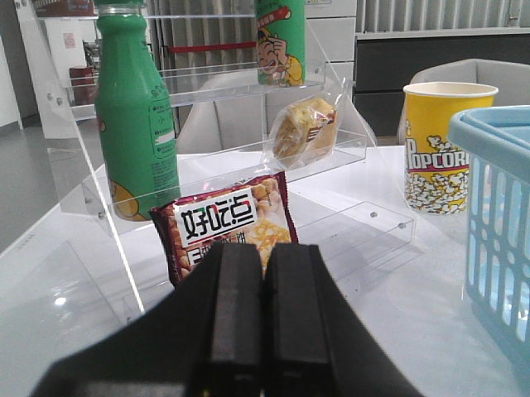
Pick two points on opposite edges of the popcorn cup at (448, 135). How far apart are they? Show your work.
Physical span ≈ 19.4 cm
Opposite edges: (444, 213), (451, 82)
Span in pixels = sqrt((451 - 444)^2 + (213 - 82)^2) = 131 px
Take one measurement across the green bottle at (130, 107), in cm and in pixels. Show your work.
Physical span ≈ 6.5 cm
Opposite edges: (96, 114), (170, 101)
Span in pixels = sqrt((170 - 96)^2 + (114 - 101)^2) = 75 px
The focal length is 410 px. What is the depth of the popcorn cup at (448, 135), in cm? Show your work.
Distance from the camera = focal length * physical span / span in pixels = 410 * 19.4 / 131 = 60.7 cm
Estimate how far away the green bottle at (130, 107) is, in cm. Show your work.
Distance from the camera = focal length * physical span / span in pixels = 410 * 6.5 / 75 = 35.5 cm
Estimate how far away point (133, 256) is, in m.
0.523
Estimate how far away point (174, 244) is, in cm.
34.8
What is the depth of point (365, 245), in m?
0.527
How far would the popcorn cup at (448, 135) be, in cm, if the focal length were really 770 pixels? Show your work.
Distance from the camera = focal length * physical span / span in pixels = 770 * 19.4 / 131 = 114.0 cm
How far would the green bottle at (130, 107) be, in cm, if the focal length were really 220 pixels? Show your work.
Distance from the camera = focal length * physical span / span in pixels = 220 * 6.5 / 75 = 19.1 cm
